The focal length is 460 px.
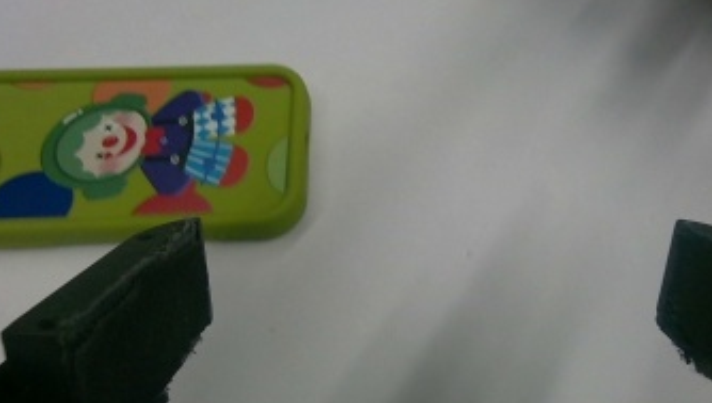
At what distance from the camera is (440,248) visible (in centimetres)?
16.5

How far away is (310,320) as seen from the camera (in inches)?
6.02

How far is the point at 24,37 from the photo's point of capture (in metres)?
0.225

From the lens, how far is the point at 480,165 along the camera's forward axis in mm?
182

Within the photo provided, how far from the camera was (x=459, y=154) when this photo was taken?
18.5 centimetres

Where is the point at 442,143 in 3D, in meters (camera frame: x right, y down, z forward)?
(0.036, -0.024, 0.188)

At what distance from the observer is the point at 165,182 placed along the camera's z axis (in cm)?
17.0

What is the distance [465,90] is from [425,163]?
0.044 m

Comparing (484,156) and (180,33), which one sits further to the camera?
(180,33)

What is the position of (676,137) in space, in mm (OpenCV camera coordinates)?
(137, -27, 187)

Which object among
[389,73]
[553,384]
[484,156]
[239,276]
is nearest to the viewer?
[553,384]

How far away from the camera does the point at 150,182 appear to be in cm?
17.0

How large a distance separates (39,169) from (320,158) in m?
0.101

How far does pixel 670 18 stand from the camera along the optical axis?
0.735ft

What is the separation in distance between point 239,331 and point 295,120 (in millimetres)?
80

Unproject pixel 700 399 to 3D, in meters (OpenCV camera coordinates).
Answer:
(0.108, 0.063, 0.136)

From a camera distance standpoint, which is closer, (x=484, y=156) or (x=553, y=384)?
(x=553, y=384)

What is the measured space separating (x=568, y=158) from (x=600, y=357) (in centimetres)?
7.9

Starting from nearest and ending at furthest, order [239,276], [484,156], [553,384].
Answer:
1. [553,384]
2. [239,276]
3. [484,156]

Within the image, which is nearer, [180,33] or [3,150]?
[3,150]

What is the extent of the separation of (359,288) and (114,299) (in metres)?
0.101

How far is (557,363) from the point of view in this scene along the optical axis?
0.143m

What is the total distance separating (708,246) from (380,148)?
0.128 m
